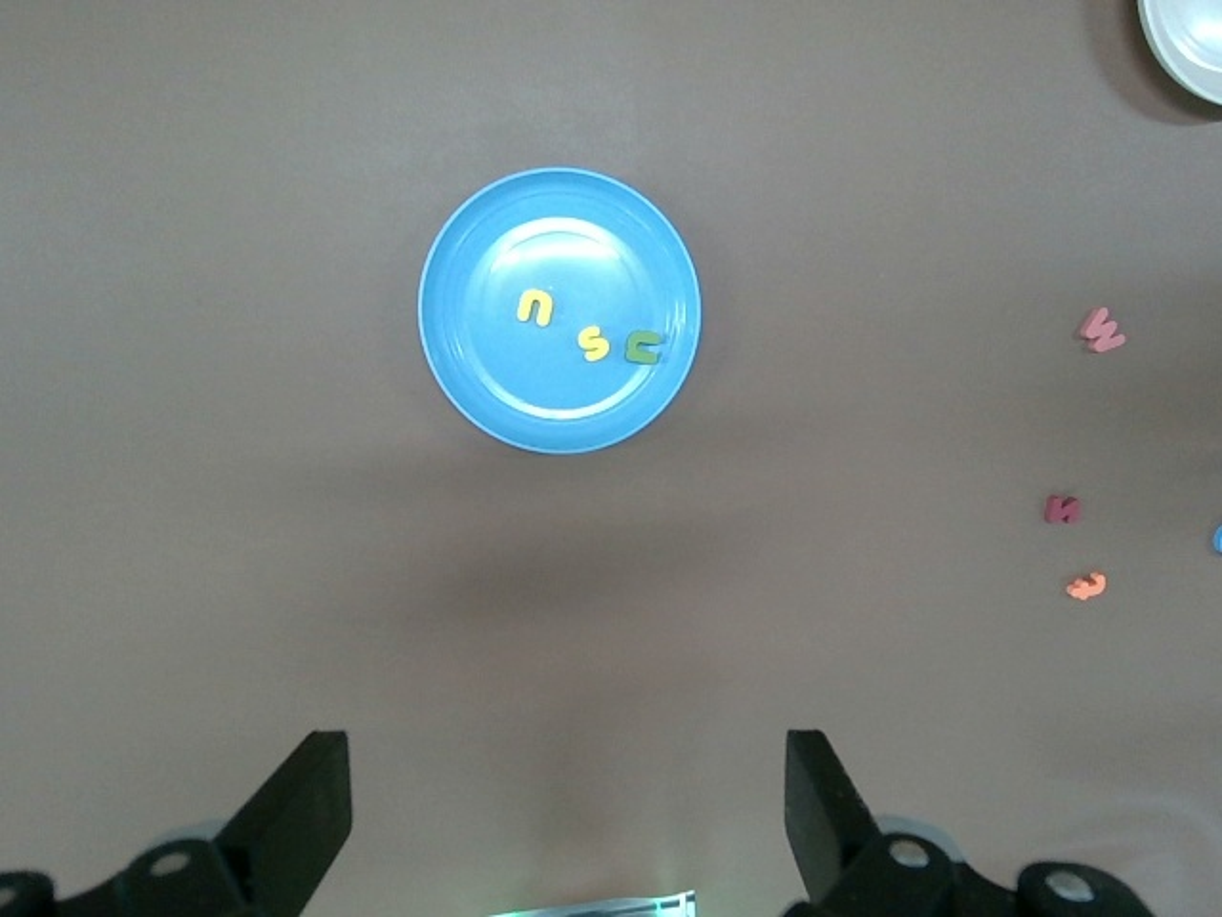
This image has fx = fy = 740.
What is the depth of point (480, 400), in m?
0.537
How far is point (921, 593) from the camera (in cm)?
62.7
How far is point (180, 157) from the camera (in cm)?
49.4
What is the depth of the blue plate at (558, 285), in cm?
51.4
